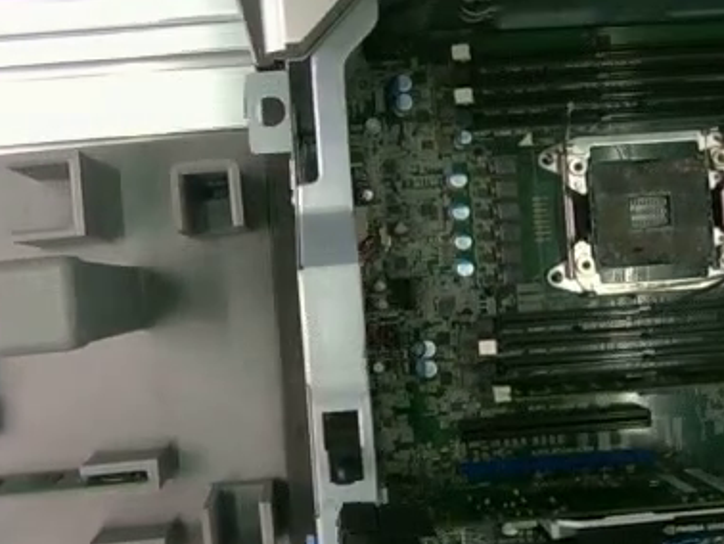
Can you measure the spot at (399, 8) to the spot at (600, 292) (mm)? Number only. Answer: 162
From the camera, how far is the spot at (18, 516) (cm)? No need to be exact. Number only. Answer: 36
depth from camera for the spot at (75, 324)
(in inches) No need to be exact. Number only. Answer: 9
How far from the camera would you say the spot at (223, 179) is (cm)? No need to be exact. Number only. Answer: 34
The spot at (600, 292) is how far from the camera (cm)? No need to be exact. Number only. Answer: 37
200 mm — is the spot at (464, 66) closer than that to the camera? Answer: nope
